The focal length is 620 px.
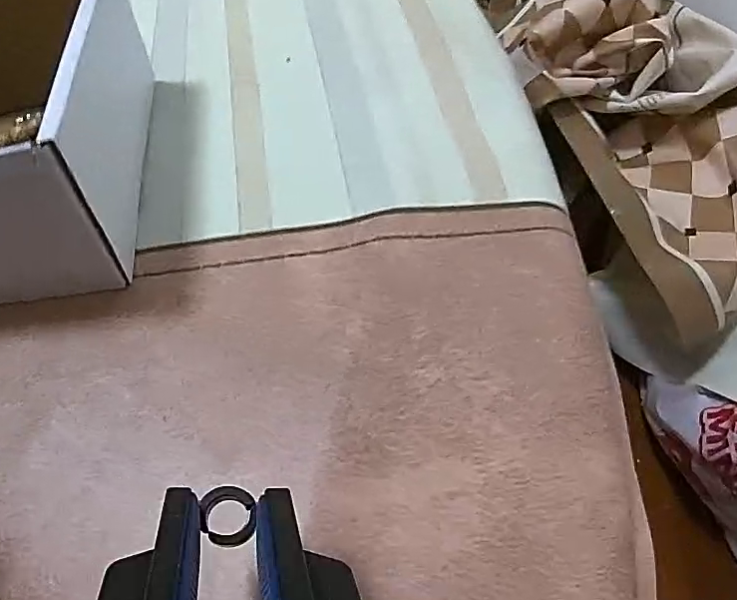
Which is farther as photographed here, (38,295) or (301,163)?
(301,163)

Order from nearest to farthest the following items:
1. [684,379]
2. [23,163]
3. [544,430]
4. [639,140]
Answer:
[23,163] < [544,430] < [684,379] < [639,140]

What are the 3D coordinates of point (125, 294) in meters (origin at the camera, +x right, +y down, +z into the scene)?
(-0.080, -0.003, 0.193)

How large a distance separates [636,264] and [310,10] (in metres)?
0.445

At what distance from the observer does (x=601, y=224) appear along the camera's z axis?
62.4 centimetres

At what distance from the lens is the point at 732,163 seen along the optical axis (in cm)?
53.2

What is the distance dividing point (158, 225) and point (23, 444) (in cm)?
9.0

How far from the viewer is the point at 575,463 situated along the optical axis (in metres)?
0.166

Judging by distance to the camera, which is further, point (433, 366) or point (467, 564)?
point (433, 366)

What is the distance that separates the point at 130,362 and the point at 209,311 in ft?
0.098

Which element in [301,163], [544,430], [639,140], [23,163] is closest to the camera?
[23,163]

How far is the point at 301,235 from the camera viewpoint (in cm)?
20.6

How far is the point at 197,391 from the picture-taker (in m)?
0.175

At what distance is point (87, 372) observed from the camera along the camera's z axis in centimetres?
17.7

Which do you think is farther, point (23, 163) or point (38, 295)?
point (38, 295)

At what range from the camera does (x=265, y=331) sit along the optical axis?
18.6cm

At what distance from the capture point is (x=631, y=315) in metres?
0.607

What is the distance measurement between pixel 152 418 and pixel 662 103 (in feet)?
1.936

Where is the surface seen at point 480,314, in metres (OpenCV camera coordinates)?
(0.035, 0.004, 0.191)

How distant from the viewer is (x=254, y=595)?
14.4 centimetres

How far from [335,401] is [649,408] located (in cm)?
51.8

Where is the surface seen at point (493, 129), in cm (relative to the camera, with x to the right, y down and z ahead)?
(5.1, -6.7, 23.4)
